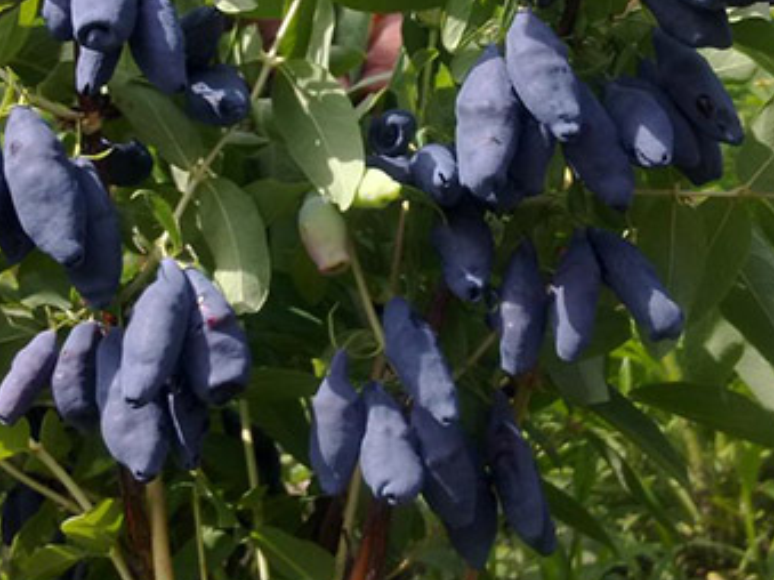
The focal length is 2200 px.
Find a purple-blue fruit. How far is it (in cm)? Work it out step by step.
Pixel: (519, 480)
Endpoints: (496, 393), (544, 553)
Apparent size = sqrt((544 - 496)^2 + (553 - 393)^2) = 167 px
Actual size: about 2.9 cm
Depth = focal length * actual size / apparent size = 2200 * 2.9 / 167 = 38.2 cm
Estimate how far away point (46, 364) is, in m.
0.369
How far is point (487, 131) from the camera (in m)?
0.343
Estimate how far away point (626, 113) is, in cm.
35.3
